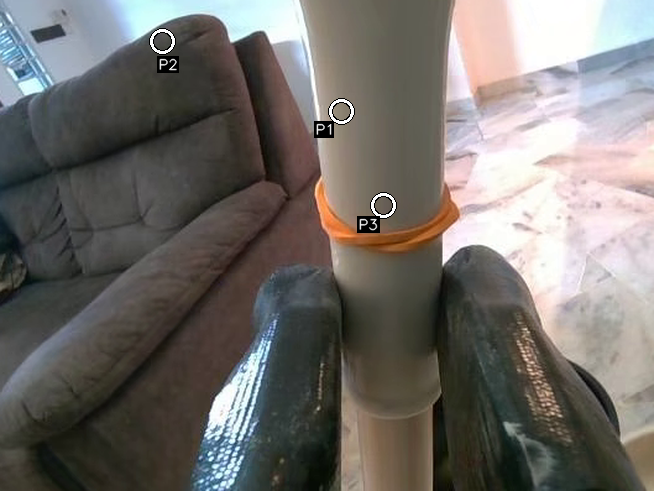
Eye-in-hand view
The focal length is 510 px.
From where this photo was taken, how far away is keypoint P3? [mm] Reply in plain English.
From the viewpoint of this photo, keypoint P3 is 79 millimeters away.
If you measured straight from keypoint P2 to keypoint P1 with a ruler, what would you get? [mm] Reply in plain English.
Keypoint P2 and keypoint P1 sit about 1146 millimeters from each other.
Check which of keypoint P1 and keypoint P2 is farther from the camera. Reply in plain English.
As for keypoint P1 and keypoint P2, the farther away is keypoint P2.
